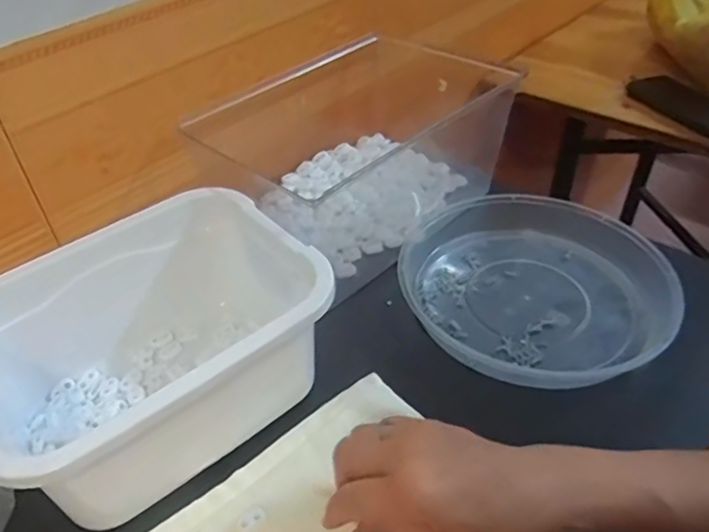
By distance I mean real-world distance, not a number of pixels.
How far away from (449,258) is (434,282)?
44 millimetres

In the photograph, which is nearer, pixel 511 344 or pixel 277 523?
pixel 277 523

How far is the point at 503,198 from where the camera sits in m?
0.63

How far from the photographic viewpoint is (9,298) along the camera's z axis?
16.64 inches

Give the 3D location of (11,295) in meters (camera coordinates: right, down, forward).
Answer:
(-0.261, 0.022, 0.424)

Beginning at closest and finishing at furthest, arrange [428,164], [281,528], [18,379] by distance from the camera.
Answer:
[281,528] < [18,379] < [428,164]

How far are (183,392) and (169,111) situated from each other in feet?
1.01

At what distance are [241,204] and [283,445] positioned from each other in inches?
7.86

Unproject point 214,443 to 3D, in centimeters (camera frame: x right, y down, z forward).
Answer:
(-10.8, 13.6, 44.1)

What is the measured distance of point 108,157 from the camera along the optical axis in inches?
21.06

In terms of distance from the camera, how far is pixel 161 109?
0.55 metres

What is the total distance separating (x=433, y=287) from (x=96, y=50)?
0.37 m

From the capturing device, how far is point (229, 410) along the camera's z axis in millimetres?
443

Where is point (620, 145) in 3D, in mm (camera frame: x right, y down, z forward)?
(514, -234, 1163)

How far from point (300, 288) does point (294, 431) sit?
0.11 m

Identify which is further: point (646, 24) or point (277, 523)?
point (646, 24)

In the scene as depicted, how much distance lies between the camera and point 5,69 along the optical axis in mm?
431

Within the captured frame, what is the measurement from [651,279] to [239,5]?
1.482 feet

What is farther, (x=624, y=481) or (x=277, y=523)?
(x=277, y=523)

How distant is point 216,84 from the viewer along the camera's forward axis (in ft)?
1.91

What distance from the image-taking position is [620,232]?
58.2cm

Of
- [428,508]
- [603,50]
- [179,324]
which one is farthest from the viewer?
[603,50]

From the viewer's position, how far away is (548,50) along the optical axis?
1.09 meters
